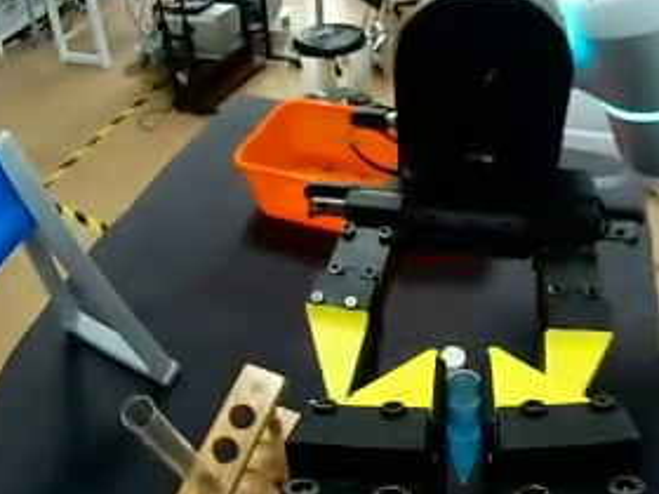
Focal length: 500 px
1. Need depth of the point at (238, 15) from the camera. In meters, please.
2.569 meters.
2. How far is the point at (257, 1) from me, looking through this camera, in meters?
2.591 meters.
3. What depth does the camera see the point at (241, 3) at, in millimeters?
2533 millimeters.
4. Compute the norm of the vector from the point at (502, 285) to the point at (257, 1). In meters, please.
2.580 meters.
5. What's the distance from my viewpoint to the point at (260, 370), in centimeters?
39.2 centimeters.
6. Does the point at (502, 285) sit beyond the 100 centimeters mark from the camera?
No.
